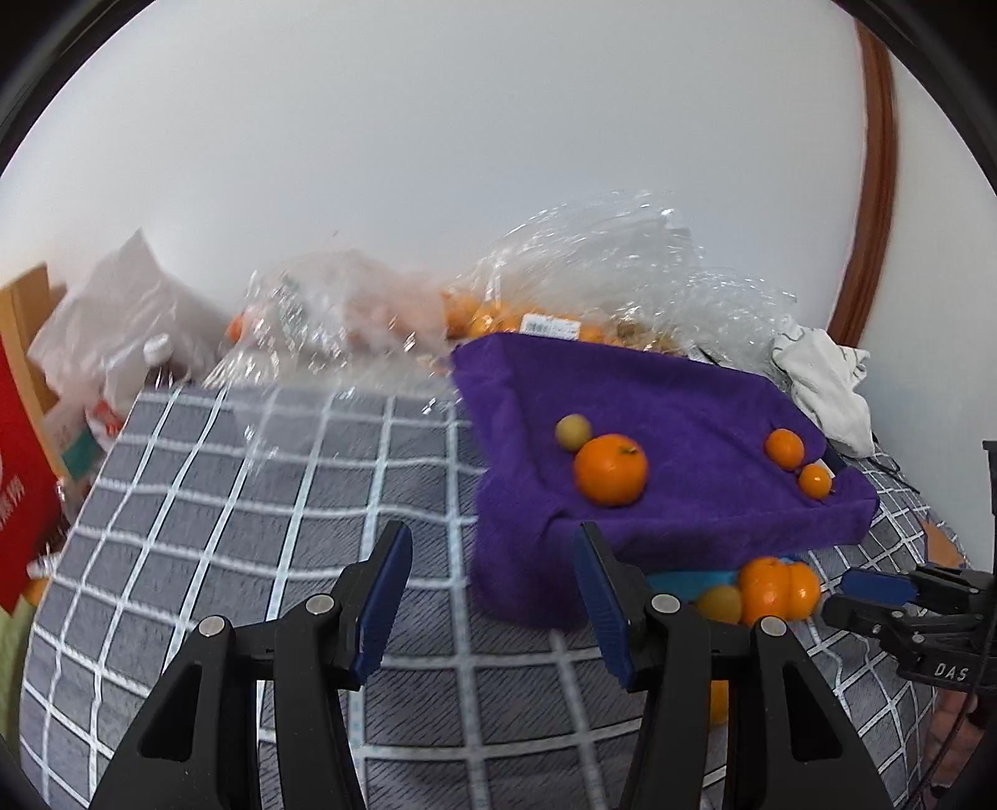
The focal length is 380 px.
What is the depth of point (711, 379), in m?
0.347
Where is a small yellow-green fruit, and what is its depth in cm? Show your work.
Position in the image: (572, 431)
Endpoints: (559, 444), (587, 419)
Size in pixels = √((587 − 559)² + (444 − 419)²) = 38 px
Real size ≈ 2.5 cm
Depth = focal length × real size / size in pixels = 380 × 2.5 / 38 = 25.0 cm
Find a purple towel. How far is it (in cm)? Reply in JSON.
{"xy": [718, 505], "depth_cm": 22.7}
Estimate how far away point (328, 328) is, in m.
0.265
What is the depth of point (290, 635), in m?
0.061
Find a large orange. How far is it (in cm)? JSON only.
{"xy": [763, 581], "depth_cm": 14.7}
